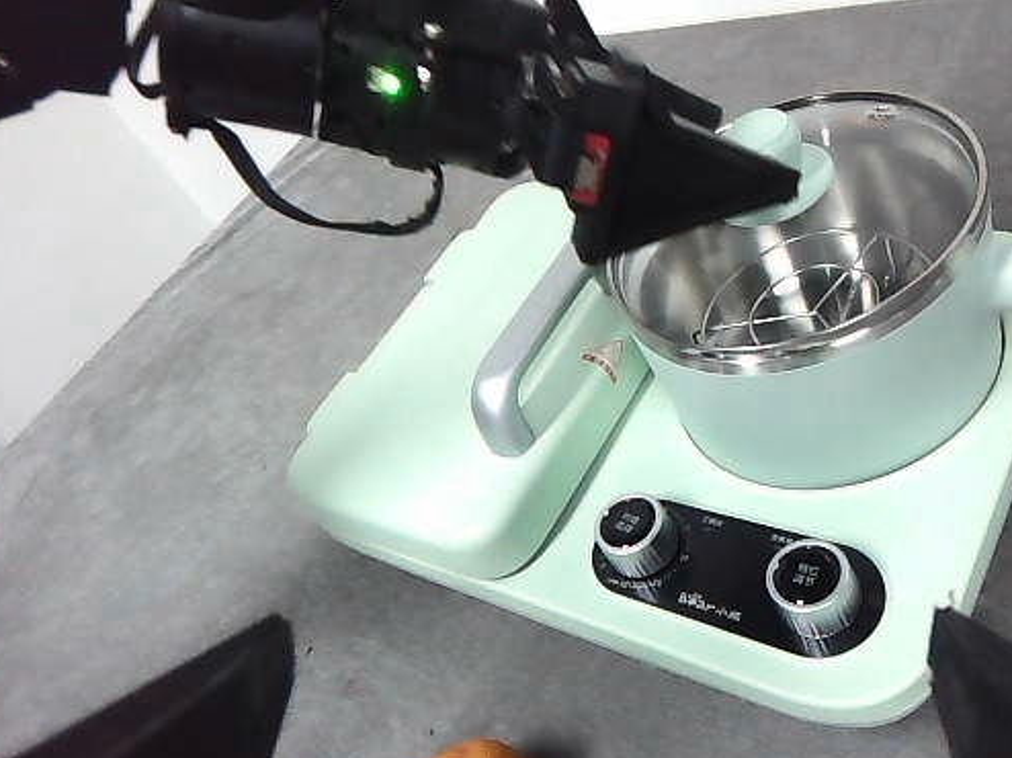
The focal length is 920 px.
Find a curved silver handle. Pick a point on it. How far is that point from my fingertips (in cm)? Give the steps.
Where the fingertips would meet: at (618, 642), depth ≈ 12.3 cm
Curved silver handle: at (496, 392), depth ≈ 42.6 cm
Forward = object depth - fingertip depth = 42.6 - 12.3 = 30.3 cm
Right of the fingertips ≈ -5.4 cm
Down from the fingertips ≈ -4.3 cm
Straight-line distance = √(forward² + right² + down²) = √(30.3² + (-5.4)² + (-4.3)²) = 31.1 cm
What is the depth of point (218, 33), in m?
0.28
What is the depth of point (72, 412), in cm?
82.7
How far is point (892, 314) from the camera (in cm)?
33.1
